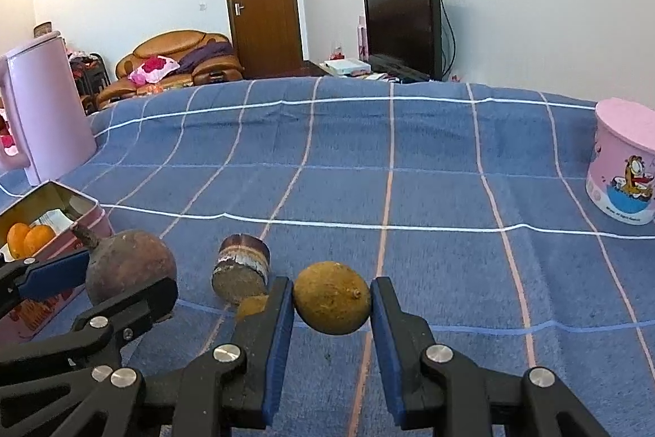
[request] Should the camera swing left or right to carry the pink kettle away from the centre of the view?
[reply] Right
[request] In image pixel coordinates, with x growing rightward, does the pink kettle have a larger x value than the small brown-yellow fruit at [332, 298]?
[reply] No
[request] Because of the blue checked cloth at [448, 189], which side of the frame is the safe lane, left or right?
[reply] Left
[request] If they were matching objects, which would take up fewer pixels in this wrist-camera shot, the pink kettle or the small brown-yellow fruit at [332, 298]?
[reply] The pink kettle
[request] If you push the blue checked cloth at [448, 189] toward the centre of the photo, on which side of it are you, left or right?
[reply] Right
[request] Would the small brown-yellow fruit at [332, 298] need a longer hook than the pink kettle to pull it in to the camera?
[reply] No
